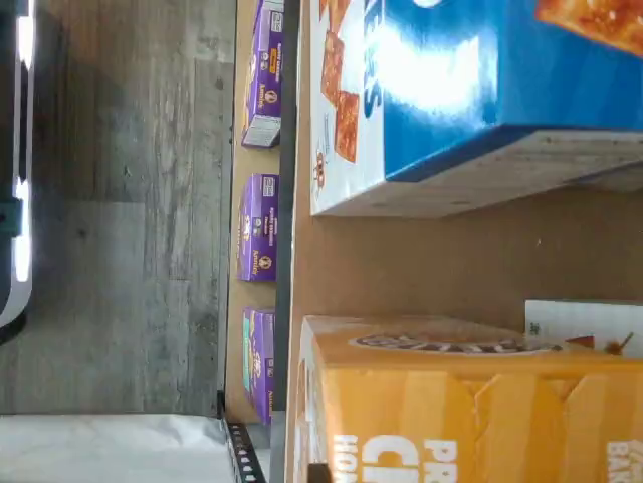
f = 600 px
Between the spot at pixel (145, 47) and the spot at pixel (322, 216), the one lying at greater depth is the spot at pixel (145, 47).
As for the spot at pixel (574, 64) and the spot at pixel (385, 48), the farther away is the spot at pixel (385, 48).
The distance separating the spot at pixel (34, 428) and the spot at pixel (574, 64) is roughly 98.5 cm.
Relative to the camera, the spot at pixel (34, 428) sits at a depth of 92.0 cm.
